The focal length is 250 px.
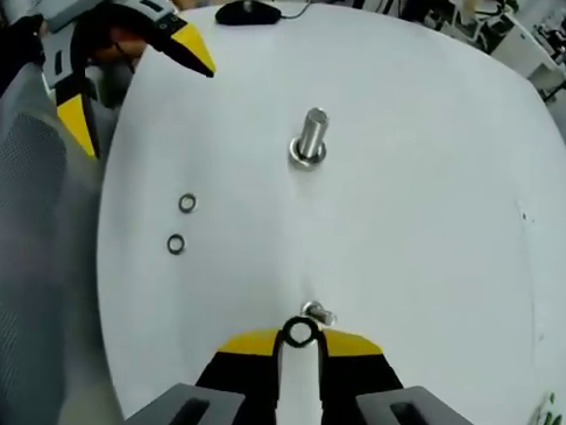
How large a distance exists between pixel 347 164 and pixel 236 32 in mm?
284

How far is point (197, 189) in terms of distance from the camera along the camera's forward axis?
8.93 inches

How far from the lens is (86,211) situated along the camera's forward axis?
216mm

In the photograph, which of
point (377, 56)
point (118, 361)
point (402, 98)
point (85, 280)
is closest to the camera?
point (118, 361)

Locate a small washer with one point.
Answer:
(301, 333)

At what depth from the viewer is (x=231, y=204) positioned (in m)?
0.225

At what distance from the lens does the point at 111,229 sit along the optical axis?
0.208 m

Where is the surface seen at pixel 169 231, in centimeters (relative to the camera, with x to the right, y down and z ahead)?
(-10.5, 1.6, 21.3)

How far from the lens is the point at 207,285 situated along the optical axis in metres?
0.201

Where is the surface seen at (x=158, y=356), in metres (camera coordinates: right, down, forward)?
(-0.114, 0.129, 0.176)

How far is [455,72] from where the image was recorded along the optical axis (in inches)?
13.40

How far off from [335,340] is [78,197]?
0.292 metres

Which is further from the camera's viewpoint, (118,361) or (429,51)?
(429,51)

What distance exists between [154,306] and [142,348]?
0.147 feet

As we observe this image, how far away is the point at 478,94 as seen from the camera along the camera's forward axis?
1.080 feet

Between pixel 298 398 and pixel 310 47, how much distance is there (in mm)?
433

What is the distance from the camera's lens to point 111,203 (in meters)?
0.216

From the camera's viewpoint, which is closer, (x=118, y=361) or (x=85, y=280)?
(x=118, y=361)
